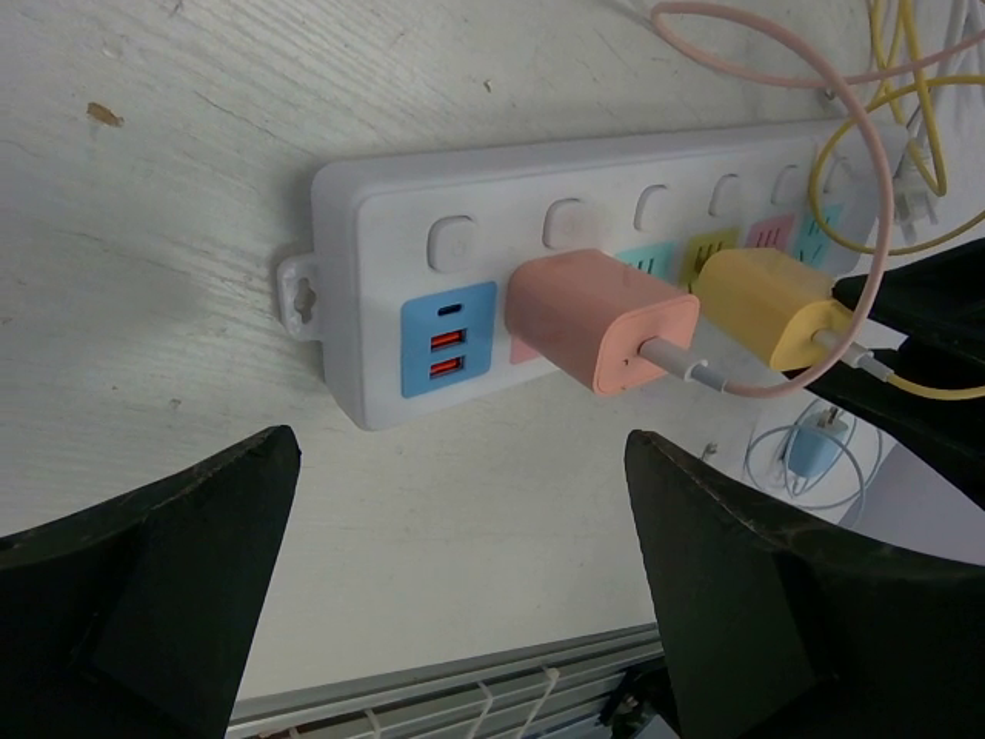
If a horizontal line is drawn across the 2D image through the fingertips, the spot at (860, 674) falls below it.
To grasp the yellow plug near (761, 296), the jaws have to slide right.
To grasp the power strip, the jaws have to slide left.
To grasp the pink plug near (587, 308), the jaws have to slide right.
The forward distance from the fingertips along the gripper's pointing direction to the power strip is 5 centimeters.
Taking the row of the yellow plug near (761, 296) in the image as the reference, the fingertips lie below it.
